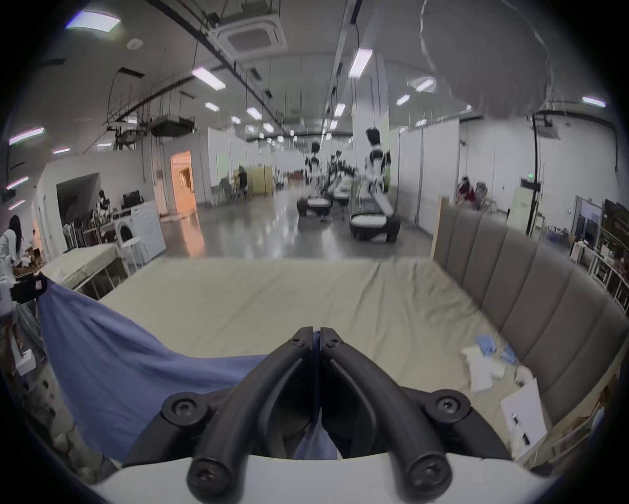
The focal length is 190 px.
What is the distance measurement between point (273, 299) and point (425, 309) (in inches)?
23.69

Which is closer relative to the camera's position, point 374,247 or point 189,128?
point 374,247

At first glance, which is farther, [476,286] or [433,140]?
[433,140]

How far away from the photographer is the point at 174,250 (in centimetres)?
257.1

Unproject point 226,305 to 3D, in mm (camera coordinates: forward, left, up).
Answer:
(671, 348, -212)

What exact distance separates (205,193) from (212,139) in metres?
2.24

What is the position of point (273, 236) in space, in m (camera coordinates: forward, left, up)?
(2.995, 0.660, 0.252)

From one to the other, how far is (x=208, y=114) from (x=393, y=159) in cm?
802.9

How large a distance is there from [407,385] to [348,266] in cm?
66.2

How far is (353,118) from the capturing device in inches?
199.82

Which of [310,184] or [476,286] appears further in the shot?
[310,184]

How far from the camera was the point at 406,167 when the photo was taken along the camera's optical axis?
128.98 inches

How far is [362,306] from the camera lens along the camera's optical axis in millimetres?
663

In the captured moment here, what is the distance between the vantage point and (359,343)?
1.667 ft

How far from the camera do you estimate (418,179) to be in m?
2.92

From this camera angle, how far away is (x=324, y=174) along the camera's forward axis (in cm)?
365.3

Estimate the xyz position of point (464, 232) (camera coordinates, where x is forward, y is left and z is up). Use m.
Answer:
(0.701, -0.715, 0.094)

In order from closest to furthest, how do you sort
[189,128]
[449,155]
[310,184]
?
1. [449,155]
2. [310,184]
3. [189,128]

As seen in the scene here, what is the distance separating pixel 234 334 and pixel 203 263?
65.2cm

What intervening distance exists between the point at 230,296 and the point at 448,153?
2.95 meters

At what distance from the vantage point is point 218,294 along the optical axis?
74.0 cm

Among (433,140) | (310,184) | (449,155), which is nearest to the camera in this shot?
(449,155)

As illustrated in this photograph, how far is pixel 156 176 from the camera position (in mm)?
5325
